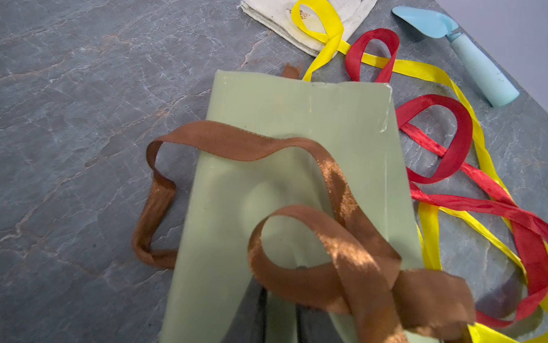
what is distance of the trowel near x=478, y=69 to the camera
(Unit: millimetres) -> 256 mm
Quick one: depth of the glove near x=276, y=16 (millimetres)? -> 243 mm
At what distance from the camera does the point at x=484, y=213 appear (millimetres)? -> 206 mm
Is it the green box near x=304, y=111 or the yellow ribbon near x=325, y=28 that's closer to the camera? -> the green box
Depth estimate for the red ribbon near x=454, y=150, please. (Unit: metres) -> 0.215 m
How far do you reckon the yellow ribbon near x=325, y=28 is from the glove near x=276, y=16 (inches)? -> 2.5 in
